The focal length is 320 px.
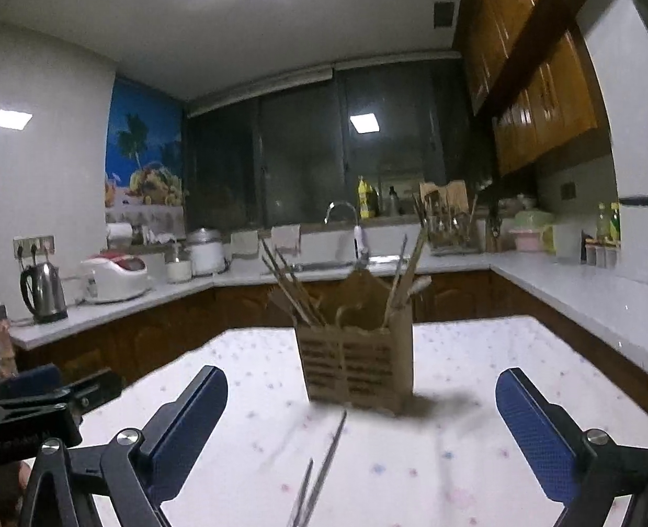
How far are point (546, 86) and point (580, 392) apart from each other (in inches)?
46.50

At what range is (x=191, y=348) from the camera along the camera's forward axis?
4.838 ft

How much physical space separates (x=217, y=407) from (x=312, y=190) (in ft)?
7.26

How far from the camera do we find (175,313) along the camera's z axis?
139.7 cm

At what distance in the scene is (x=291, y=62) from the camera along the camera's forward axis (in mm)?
2023

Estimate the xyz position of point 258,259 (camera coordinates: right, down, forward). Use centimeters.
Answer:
(-45.5, -3.0, 219.5)

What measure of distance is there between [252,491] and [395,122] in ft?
7.30

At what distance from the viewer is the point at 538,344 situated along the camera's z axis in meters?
0.47

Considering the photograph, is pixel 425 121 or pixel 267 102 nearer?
pixel 425 121

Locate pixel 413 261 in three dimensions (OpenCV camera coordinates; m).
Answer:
(0.104, -0.002, 0.367)

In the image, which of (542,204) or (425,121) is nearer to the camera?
(542,204)

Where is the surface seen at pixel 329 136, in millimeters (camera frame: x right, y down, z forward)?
(22, -908, 2184)

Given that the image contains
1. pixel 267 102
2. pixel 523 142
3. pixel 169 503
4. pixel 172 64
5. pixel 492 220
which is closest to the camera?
pixel 169 503

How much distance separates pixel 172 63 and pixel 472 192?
2249 mm

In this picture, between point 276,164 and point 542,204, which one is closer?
point 542,204

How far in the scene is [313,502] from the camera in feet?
0.76

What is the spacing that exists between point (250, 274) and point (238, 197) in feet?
2.86

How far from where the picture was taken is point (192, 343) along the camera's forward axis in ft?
4.87

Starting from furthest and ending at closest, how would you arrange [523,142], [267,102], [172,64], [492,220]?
[267,102] > [172,64] > [492,220] > [523,142]

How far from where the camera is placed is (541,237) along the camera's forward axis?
1.39m

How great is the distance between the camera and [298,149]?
2.26m

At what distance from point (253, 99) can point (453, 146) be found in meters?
1.57

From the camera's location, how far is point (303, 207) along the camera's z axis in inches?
89.21
